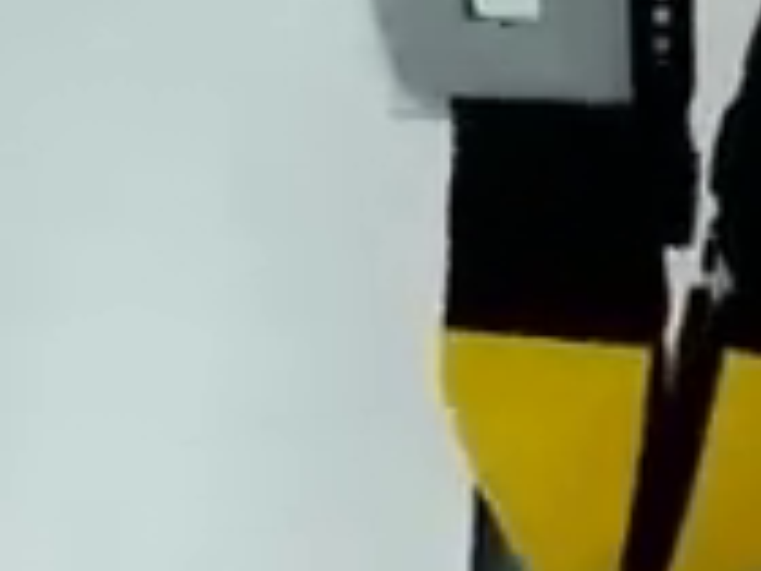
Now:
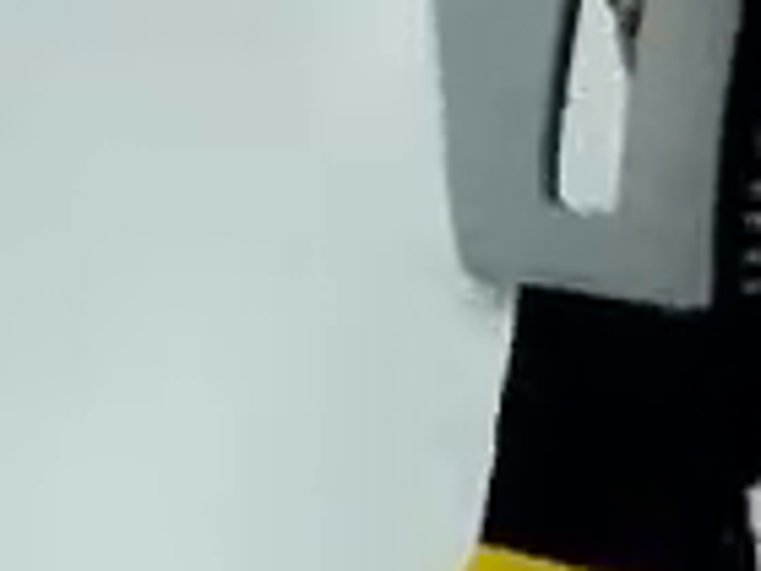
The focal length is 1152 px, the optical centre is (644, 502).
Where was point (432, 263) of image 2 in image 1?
[380, 144]
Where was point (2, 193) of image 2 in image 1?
out of view
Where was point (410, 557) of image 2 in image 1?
[395, 453]
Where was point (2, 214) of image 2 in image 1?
out of view
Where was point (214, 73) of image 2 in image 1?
out of view
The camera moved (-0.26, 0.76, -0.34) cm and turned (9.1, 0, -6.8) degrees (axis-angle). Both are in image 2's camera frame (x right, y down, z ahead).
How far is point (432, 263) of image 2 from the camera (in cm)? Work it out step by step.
Match in image 1: (380, 144)
Lens distortion: too large to triangulate
Estimated depth ≈ 25.2 cm
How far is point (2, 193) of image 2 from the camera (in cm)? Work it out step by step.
Match in image 1: out of view, so can't triangulate
Estimated depth ≈ 25.7 cm
